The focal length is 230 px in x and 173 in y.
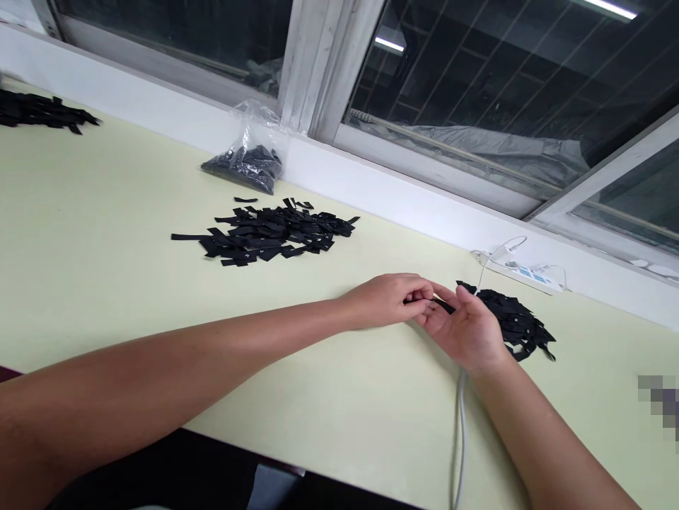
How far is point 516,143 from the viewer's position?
2.142ft

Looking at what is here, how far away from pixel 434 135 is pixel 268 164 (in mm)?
565

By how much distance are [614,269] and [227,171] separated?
3.653 ft

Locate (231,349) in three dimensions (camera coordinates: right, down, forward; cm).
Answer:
(-8.7, 10.1, 19.3)

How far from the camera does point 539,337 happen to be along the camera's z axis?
1.298 feet

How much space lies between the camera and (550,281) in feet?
1.870

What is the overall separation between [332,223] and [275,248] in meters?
0.175

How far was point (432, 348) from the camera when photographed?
1.029 feet

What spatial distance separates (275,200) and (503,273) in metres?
0.629

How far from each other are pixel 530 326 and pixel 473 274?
0.559ft

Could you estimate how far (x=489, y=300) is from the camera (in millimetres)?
417

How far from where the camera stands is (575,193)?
0.525m

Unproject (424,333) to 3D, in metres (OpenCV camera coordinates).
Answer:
(0.127, 0.154, 0.329)

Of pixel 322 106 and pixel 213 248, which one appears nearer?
pixel 213 248

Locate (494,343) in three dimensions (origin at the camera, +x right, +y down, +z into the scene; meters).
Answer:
(0.170, 0.130, 0.238)

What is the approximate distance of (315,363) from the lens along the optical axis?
0.259 meters

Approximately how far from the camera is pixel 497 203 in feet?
2.065

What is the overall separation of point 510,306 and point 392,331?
0.275 metres

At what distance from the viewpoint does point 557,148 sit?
62.2 cm
